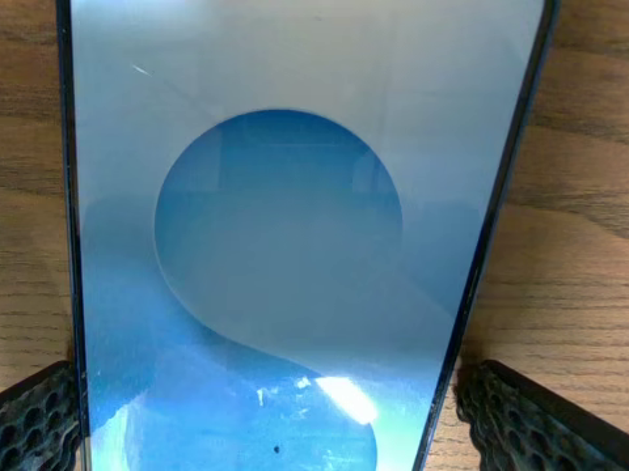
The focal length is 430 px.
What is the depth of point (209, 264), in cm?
7.9
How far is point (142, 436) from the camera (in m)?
0.092
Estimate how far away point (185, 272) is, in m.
0.080
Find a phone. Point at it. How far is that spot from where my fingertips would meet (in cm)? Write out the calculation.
Where the fingertips would meet: pixel (267, 386), depth ≈ 9.5 cm
Phone: pixel (292, 128), depth ≈ 7.1 cm
Ahead = object depth − fingertip depth = 7.1 − 9.5 = -2.4 cm
Right of the fingertips ≈ 0.4 cm
Down from the fingertips ≈ -5.2 cm
Straight-line distance = √(ahead² + right² + down²) = √((-2.4)² + 0.4² + (-5.2)²) = 5.7 cm
